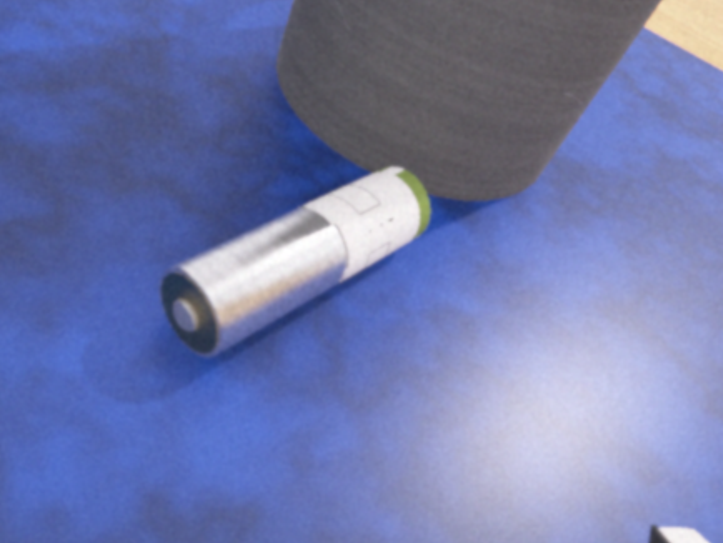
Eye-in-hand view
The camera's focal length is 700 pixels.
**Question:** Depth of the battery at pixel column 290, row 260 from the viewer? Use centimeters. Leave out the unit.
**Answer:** 13.4

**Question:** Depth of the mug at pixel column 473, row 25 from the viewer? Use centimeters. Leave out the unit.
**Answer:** 16.0

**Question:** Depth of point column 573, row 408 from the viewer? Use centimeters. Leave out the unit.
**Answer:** 15.8

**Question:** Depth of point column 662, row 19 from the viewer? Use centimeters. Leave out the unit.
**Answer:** 228.7

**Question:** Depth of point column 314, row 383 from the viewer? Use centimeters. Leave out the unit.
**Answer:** 13.8

